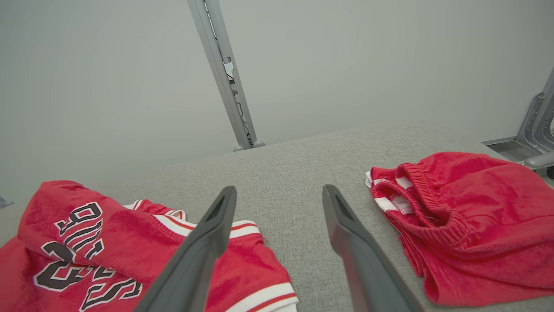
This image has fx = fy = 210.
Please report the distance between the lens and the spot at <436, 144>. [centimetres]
32.3 centimetres

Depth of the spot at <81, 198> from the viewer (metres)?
0.247 metres

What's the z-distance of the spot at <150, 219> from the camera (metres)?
0.213 metres

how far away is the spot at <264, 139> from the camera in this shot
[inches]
28.9 inches

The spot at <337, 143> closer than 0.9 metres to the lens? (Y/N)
Y

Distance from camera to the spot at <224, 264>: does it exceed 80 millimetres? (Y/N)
Y

